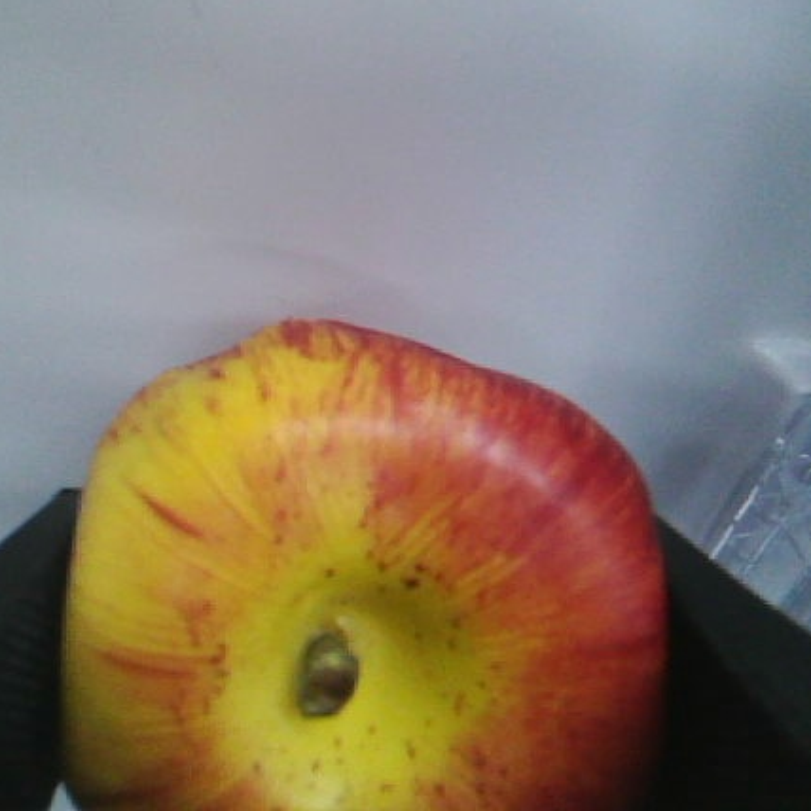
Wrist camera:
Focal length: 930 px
the apple observed depth (m):
0.10
